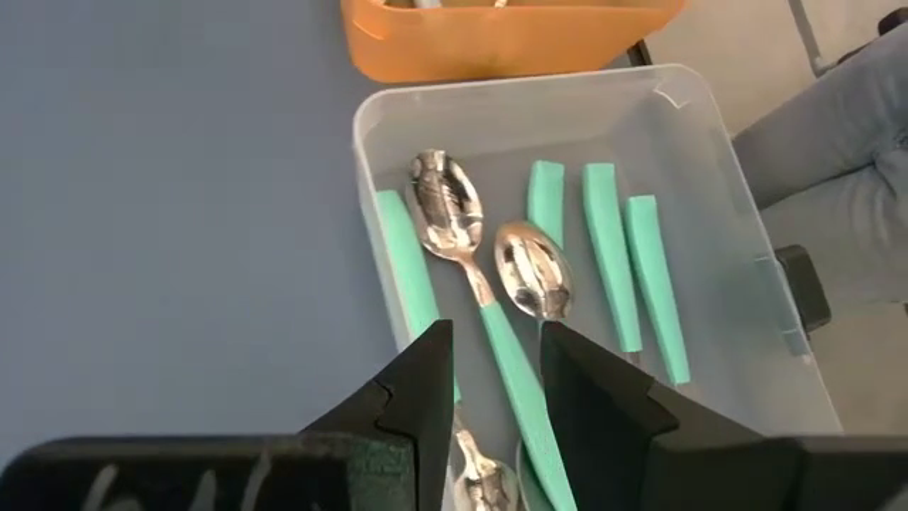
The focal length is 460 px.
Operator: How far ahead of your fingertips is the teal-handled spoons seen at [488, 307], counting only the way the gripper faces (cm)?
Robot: approx. 11.2 cm
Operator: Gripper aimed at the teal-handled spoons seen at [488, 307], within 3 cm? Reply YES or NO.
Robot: NO
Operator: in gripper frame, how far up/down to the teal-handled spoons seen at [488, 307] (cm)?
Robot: down: 4.5 cm
